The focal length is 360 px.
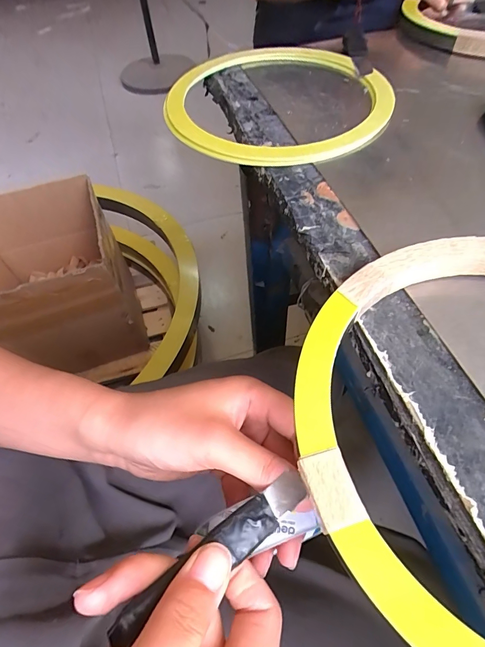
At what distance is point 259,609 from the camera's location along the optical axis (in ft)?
0.49

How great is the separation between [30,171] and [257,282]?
1.50 m

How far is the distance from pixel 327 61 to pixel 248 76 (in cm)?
8.9

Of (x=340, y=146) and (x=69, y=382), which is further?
(x=340, y=146)

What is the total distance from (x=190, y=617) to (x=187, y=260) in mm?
894

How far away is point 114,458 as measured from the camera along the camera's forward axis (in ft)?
0.72

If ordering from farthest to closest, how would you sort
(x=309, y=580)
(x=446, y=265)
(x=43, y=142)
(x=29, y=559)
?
(x=43, y=142) > (x=309, y=580) > (x=29, y=559) > (x=446, y=265)

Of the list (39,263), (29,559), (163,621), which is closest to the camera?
(163,621)

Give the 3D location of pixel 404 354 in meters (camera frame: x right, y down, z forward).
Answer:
(0.093, 0.018, 0.208)

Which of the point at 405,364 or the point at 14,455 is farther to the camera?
the point at 14,455

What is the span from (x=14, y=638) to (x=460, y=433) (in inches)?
11.39

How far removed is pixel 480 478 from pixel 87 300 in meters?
0.73

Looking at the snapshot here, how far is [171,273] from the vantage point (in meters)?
0.95

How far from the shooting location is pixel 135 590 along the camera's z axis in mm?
143

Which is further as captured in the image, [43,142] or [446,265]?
[43,142]

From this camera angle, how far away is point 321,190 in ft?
0.95

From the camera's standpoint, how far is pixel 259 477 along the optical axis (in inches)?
7.06

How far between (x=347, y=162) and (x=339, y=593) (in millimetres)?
379

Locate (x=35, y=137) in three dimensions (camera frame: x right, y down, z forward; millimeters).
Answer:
(-948, -852, 1659)

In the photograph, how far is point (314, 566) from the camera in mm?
340

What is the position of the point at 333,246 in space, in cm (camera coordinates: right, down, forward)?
(6.4, -5.4, 25.6)

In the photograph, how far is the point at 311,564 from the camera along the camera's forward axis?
1.125 feet

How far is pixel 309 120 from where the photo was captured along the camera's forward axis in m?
0.34
